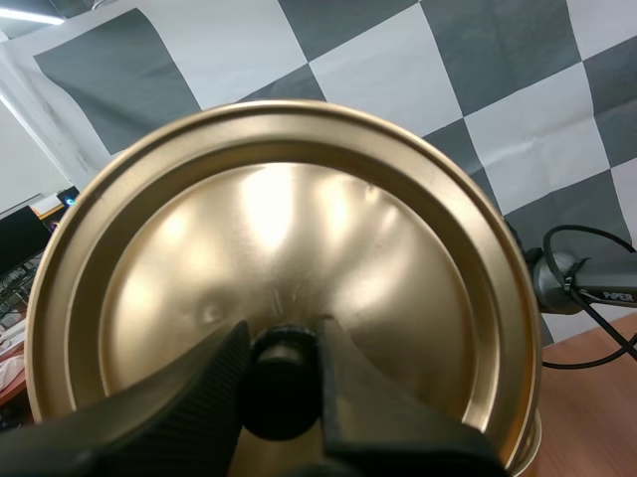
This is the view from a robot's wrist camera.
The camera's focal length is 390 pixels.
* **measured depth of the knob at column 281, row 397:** 4.2 in
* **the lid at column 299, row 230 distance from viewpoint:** 5.9 in
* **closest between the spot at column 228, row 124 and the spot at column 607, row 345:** the spot at column 228, row 124
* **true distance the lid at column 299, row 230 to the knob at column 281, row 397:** 2.6 in
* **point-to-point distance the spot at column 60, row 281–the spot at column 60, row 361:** 1.2 in
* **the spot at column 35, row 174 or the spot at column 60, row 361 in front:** the spot at column 60, row 361
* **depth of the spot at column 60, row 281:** 5.6 in
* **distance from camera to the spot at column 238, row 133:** 5.8 in
